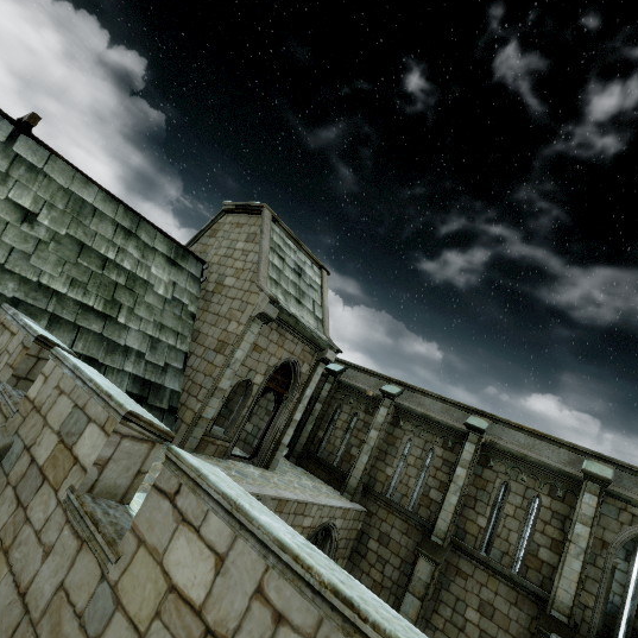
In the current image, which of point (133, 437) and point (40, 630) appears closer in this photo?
point (40, 630)

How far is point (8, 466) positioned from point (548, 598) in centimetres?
1389

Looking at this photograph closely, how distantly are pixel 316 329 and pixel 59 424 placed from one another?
417 inches

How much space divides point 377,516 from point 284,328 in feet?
27.3

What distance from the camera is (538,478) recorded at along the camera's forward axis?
12.6m

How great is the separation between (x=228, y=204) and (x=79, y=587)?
13.6 metres

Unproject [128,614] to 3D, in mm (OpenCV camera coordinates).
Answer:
(-1335, 2084, 2798)

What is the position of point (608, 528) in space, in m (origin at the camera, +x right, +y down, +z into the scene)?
(8.54, 6.14, 11.13)

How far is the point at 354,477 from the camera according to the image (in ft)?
51.3

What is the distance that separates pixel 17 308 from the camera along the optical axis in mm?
8529

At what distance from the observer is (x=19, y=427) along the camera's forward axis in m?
4.87

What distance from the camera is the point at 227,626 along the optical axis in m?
2.38

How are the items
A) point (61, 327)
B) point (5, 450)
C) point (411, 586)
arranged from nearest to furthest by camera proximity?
1. point (5, 450)
2. point (61, 327)
3. point (411, 586)

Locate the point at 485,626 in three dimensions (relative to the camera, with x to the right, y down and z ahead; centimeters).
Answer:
(512, 942, 1182)

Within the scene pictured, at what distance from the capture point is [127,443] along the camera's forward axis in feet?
13.0

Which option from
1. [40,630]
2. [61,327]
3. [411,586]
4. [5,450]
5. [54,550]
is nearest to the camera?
[40,630]

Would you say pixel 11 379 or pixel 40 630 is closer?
pixel 40 630

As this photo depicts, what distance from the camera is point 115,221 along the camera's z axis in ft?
37.3

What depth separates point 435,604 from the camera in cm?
1271

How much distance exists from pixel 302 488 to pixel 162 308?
765 centimetres

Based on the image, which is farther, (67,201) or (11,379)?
(67,201)

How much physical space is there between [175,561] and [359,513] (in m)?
13.4

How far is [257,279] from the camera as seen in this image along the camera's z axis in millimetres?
12000
